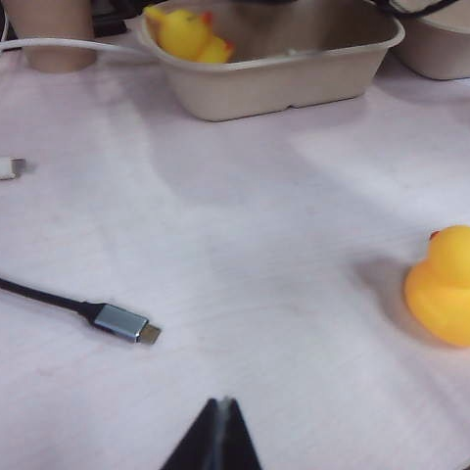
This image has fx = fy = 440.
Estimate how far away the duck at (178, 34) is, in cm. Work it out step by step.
Actual size ≈ 5.4 cm
Edges: (149, 32), (221, 38)
Size in pixels = √((221 - 149)² + (38 - 32)²) = 72 px
Depth = focal length · actual size / size in pixels = 440 · 5.4 / 72 = 33.0 cm
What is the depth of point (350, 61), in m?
0.305
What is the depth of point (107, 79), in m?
0.345
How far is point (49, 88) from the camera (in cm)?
33.1
